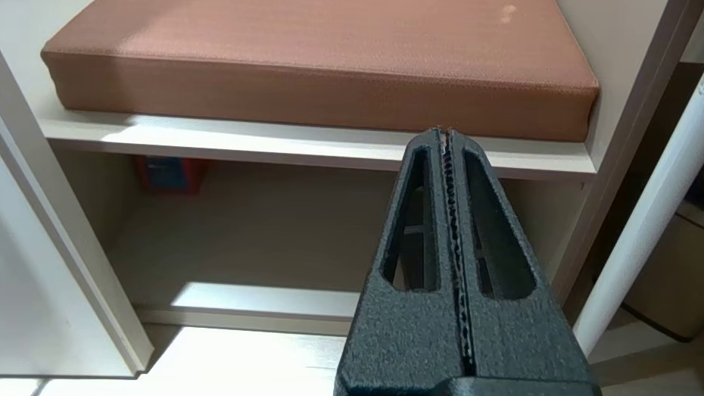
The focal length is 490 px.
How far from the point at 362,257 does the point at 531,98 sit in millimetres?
478

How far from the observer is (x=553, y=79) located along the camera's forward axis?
57.0 cm

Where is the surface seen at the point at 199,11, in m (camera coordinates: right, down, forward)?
(-0.207, -0.253, 0.669)

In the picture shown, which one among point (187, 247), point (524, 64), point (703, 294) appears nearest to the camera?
point (524, 64)

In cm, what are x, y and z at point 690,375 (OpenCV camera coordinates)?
(60.3, 31.8, 83.0)

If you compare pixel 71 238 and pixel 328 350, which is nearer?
pixel 71 238

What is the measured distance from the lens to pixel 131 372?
2.734ft

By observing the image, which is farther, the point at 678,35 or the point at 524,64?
the point at 524,64

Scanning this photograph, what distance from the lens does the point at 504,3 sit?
28.20 inches

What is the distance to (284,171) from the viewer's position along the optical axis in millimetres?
1091

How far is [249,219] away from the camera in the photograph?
100.6cm

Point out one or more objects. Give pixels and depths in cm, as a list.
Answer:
- bench cushion (324, 26): 64.3 cm

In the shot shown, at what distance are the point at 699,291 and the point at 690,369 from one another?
15.6 centimetres

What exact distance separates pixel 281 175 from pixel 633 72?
75.3cm

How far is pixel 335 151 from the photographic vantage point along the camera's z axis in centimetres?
60.8

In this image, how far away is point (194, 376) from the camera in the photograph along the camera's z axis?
33.54 inches

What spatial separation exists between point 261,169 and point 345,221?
239 millimetres

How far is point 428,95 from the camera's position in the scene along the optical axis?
58.8 cm
